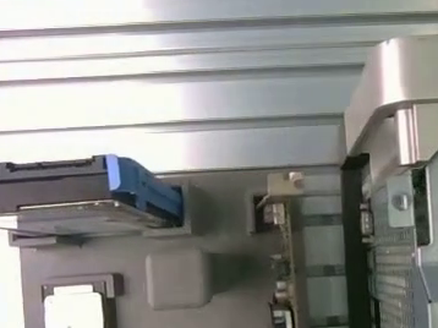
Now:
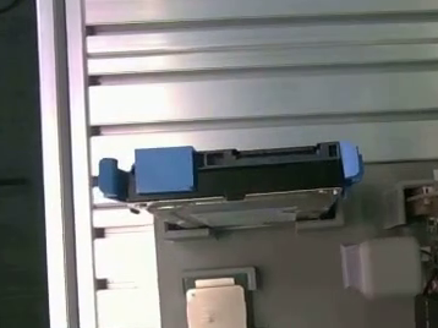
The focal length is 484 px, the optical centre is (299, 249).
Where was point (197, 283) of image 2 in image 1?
[56, 290]
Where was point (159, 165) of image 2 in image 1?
out of view
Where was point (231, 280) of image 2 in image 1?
[90, 288]
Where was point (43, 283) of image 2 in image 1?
hidden
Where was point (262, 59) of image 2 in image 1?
[130, 66]
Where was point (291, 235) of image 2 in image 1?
[154, 242]
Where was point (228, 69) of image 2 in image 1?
[96, 76]
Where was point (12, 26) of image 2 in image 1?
out of view
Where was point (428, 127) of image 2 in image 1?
[296, 134]
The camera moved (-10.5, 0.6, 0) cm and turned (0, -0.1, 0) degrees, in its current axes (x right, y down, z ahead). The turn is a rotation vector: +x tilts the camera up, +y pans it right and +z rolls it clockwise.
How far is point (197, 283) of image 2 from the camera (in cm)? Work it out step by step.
Same point in image 1: (56, 290)
Lens distortion: small
With the camera's turn undone = (56, 290) rotated by (0, 0.1, 0) degrees = (57, 290)
Parallax in x = 57 - 197 = -140 px
Pixels from centre = 57 - 299 = -242 px
Depth = (focal length * move right - pixels from centre * move ahead) / parallax = (484 * (-10.5) - (-242) * 0) / (-140) = (-5082 - 0) / (-140) = -5082 / (-140) = 36.3 cm
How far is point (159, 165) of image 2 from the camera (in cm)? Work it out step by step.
Same point in image 1: out of view, so can't triangulate
Depth by eye ≈ 21.7 cm
